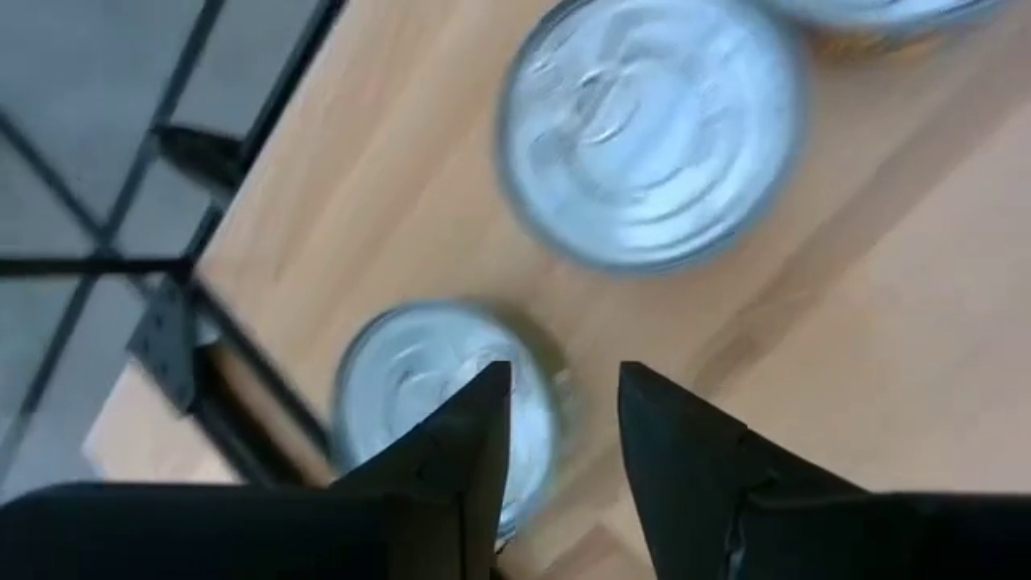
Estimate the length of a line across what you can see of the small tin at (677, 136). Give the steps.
Actual size ~ 8.4 cm
Edge pixels: (496, 136), (801, 136)
Size in pixels = 801 - 496 = 305 px
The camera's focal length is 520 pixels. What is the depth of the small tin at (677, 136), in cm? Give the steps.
Depth = focal length * actual size / size in pixels = 520 * 8.4 / 305 = 14.3 cm
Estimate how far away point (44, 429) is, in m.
1.839
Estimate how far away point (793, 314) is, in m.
0.202
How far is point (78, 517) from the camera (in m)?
0.035
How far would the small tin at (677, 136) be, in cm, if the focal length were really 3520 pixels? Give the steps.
Depth = focal length * actual size / size in pixels = 3520 * 8.4 / 305 = 96.9 cm
